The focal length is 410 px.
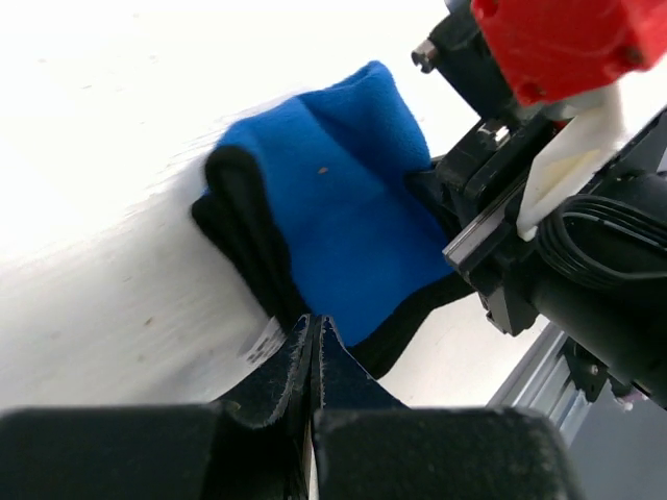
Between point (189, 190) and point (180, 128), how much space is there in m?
0.029

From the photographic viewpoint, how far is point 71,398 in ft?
0.512

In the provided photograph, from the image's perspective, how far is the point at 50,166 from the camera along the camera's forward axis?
156 mm

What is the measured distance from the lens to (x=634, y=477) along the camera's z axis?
0.460m

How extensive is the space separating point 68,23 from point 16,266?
0.325ft

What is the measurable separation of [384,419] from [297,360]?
6.8 centimetres

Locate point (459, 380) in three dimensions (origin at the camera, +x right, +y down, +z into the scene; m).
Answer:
(0.086, 0.092, 0.294)

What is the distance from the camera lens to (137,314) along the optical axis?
0.171 metres

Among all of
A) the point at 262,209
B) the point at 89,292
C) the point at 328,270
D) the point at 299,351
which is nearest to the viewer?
the point at 299,351

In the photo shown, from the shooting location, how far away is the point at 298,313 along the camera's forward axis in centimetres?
20.3

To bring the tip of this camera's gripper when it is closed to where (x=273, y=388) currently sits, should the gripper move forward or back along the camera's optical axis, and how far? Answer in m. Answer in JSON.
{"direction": "back", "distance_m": 0.066}

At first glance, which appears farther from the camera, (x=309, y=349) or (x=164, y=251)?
(x=164, y=251)

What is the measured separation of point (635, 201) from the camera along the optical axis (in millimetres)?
117

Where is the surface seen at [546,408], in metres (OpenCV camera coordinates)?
(0.183, 0.138, 0.357)

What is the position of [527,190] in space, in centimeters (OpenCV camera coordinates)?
(5.3, -1.8, 11.4)

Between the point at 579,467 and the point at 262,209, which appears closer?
the point at 262,209

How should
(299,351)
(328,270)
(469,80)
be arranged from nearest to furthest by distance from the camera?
(299,351) → (469,80) → (328,270)

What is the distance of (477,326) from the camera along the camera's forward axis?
0.309m

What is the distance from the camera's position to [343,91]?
20.4 cm

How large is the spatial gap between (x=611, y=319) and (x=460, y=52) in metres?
0.091

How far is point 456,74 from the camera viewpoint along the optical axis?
130 millimetres

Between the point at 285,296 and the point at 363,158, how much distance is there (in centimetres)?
8.5

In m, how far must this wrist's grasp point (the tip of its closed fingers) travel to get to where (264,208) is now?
0.068

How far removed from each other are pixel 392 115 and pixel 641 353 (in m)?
0.145

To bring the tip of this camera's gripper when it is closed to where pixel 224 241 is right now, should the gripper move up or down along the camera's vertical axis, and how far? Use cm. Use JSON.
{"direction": "up", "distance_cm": 3.0}

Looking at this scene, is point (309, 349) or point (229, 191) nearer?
point (309, 349)

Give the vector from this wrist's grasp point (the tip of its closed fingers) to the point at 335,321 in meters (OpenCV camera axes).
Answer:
(0.005, 0.012, 0.068)
